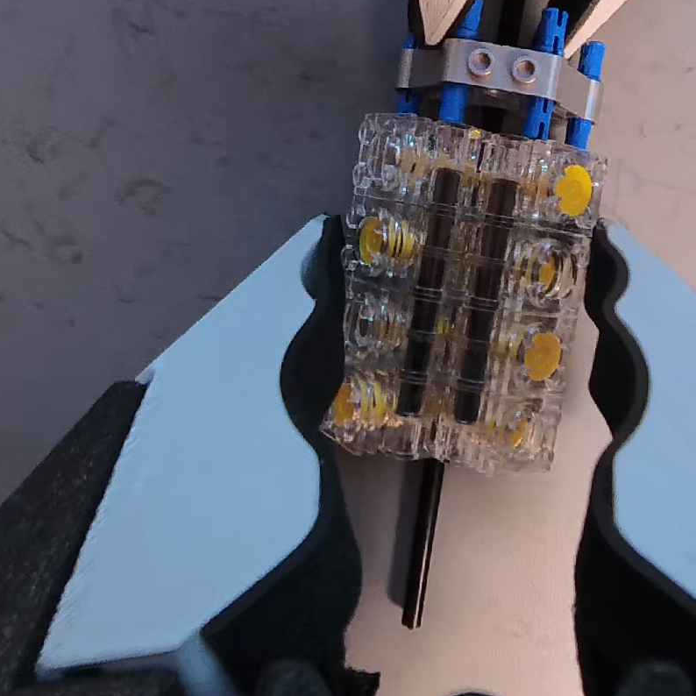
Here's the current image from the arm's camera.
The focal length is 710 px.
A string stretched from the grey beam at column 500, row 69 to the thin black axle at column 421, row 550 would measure 104 millimetres.
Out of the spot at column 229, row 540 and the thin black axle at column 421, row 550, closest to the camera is the spot at column 229, row 540.
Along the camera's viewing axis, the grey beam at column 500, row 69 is 123 millimetres out.
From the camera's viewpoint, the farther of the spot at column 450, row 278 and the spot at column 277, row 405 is the spot at column 450, row 278.
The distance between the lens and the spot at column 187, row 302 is 165 millimetres.
